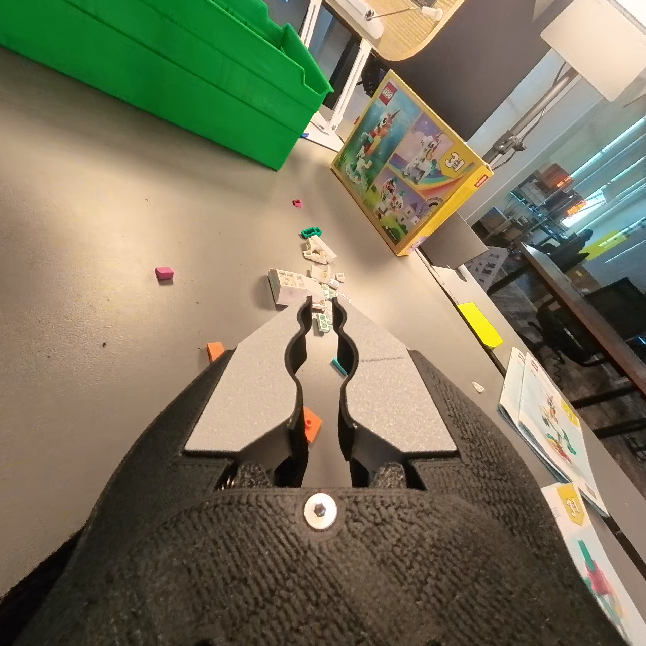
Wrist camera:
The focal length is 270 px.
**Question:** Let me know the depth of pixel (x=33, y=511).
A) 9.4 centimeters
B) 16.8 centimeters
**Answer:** A) 9.4 centimeters

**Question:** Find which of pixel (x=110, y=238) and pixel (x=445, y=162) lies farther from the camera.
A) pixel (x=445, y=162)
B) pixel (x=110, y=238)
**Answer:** A) pixel (x=445, y=162)

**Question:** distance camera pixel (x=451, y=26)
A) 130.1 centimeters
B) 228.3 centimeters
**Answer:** A) 130.1 centimeters

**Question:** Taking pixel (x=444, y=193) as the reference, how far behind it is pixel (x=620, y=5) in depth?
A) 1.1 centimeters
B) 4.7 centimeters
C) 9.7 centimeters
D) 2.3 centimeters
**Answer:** C) 9.7 centimeters

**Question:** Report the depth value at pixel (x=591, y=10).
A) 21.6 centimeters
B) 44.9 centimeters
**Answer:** B) 44.9 centimeters

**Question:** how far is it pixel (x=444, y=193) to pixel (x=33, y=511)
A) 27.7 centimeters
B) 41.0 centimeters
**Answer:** B) 41.0 centimeters

